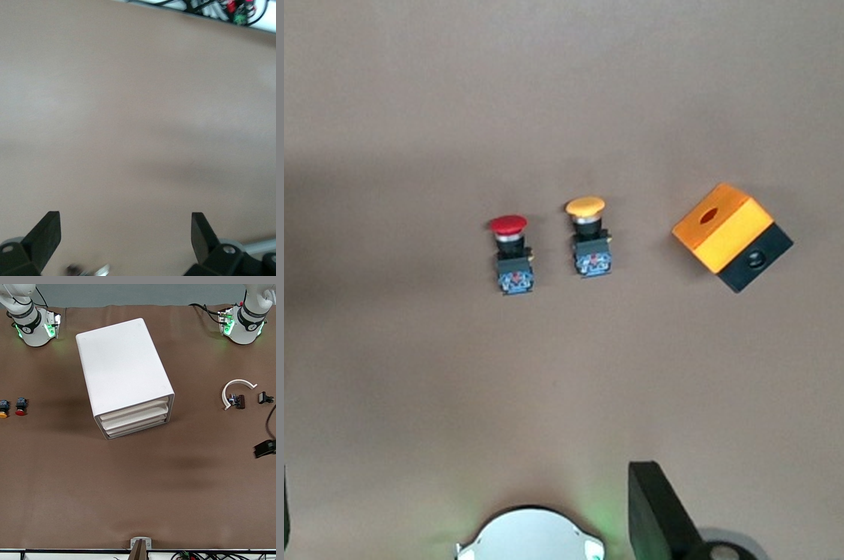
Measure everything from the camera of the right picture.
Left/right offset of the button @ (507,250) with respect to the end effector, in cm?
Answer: Right: 2.8 cm
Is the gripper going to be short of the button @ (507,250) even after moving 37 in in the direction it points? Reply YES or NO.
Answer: NO
